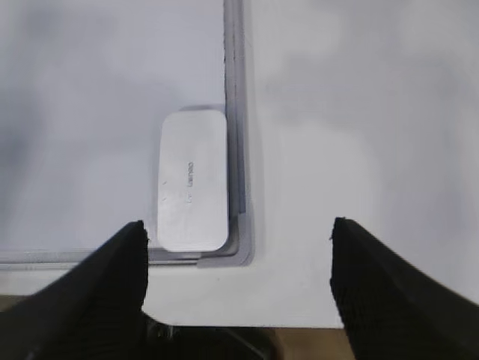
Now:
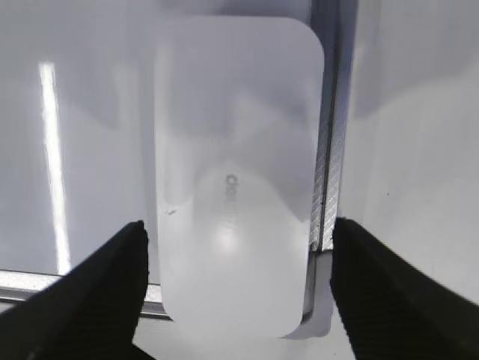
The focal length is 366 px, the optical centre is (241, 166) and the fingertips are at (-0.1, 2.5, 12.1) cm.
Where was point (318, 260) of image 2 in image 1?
[239, 216]
